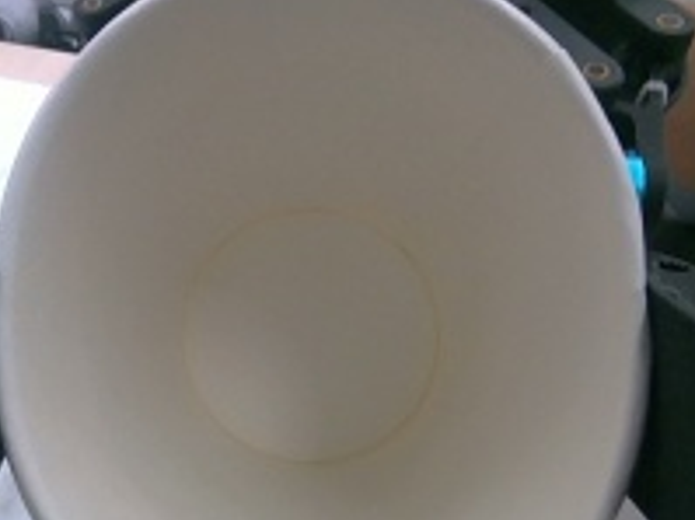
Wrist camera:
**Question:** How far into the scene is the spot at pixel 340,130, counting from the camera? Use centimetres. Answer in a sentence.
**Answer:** The camera is separated from the spot at pixel 340,130 by 11.0 cm.

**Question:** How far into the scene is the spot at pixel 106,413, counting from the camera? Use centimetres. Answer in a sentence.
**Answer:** The camera is separated from the spot at pixel 106,413 by 9.9 cm.

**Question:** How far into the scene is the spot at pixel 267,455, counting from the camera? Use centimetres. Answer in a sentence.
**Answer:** The camera is separated from the spot at pixel 267,455 by 12.8 cm.

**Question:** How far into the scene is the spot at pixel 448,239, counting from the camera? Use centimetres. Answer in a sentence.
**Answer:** The camera is separated from the spot at pixel 448,239 by 11.6 cm.

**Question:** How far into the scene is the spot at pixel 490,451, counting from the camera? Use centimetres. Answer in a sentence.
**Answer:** The camera is separated from the spot at pixel 490,451 by 10.7 cm.

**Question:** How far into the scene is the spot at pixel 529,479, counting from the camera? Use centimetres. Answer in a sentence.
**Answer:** The camera is separated from the spot at pixel 529,479 by 9.9 cm.

